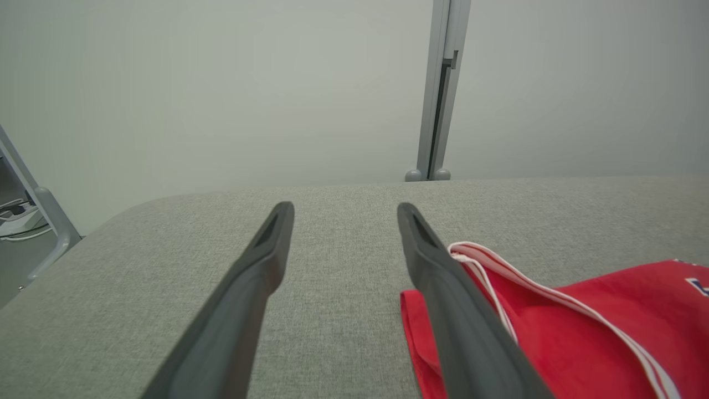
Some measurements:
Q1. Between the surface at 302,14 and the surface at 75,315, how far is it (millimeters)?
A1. Approximately 539 millimeters.

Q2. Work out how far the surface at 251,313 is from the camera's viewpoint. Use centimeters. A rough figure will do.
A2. The camera is 6 centimeters from the surface at 251,313.

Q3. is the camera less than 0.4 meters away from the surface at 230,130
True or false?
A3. False

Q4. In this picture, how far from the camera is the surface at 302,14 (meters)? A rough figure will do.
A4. 0.50 meters from the camera.

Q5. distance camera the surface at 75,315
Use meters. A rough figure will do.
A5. It's roughly 0.21 meters from the lens.

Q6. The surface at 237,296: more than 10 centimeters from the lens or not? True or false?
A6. False

